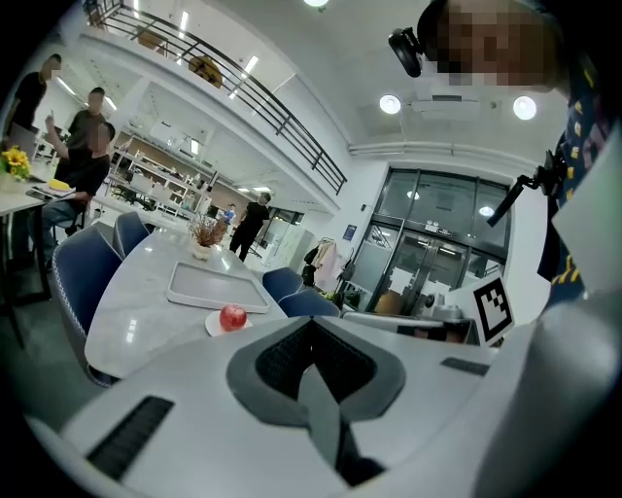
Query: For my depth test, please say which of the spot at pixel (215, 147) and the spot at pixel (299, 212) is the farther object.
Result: The spot at pixel (299, 212).
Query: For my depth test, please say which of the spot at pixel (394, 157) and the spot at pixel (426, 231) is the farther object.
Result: The spot at pixel (394, 157).
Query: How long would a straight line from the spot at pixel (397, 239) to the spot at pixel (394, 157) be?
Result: 2.33 m.
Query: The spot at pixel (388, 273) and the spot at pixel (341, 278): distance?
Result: 1.12 m.
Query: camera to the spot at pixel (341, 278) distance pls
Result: 3.10 m.
